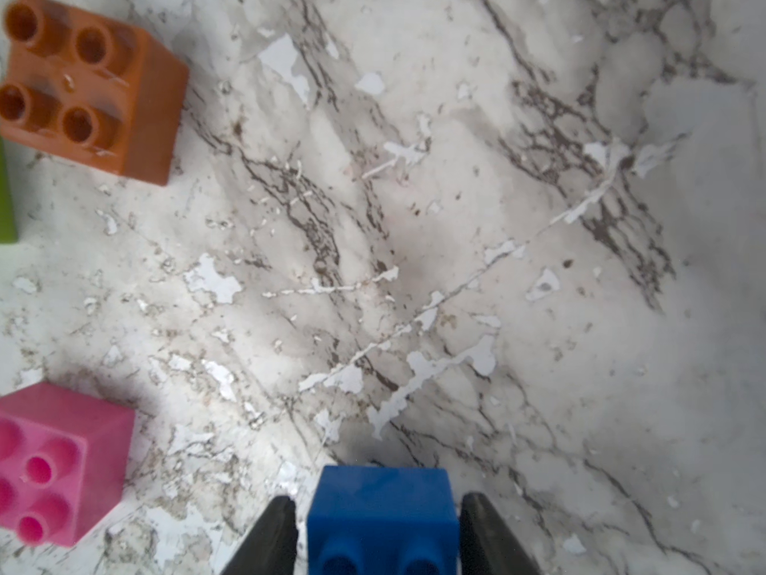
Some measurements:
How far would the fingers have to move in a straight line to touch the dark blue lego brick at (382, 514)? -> The dark blue lego brick at (382, 514) is 17 mm away.
